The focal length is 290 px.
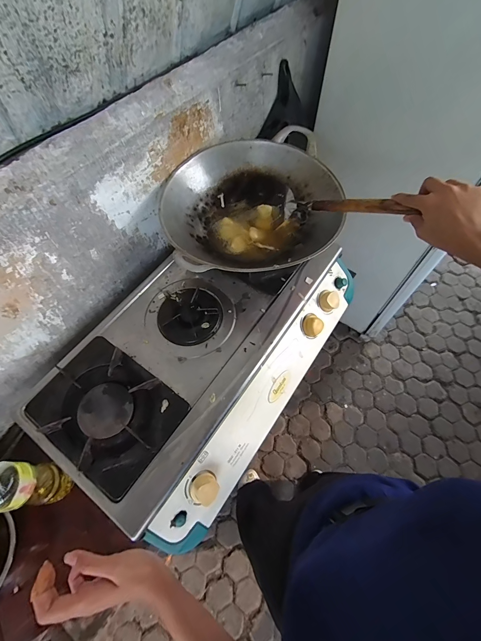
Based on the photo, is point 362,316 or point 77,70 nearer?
point 77,70

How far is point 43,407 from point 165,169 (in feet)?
1.776

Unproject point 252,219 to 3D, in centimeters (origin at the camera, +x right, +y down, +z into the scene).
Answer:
(2.9, -24.2, 70.1)

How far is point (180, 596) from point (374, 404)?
1.286 m

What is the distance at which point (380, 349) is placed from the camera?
1.539 meters

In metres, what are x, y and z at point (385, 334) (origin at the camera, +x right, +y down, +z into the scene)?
(0.767, 0.073, 1.560)

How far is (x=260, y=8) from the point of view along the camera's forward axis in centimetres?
74.7

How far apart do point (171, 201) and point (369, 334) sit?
3.983ft

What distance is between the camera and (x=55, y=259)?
0.544 meters

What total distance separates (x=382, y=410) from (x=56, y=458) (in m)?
1.334

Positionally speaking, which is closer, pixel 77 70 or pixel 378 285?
pixel 77 70

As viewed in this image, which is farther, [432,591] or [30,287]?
[30,287]

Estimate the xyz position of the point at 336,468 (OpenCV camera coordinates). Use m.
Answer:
(0.416, 0.644, 1.275)

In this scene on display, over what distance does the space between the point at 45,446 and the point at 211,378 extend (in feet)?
1.022

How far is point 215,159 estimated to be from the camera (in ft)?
2.234

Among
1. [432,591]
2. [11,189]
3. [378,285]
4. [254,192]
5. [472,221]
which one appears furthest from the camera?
[378,285]

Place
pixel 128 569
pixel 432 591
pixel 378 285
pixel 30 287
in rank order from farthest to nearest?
pixel 378 285, pixel 30 287, pixel 128 569, pixel 432 591

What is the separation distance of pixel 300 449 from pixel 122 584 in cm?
111.6

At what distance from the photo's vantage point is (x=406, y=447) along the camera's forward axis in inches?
51.98

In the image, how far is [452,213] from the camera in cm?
36.9

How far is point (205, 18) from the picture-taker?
618mm

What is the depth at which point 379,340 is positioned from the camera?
61.32 inches

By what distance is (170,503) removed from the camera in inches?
20.38
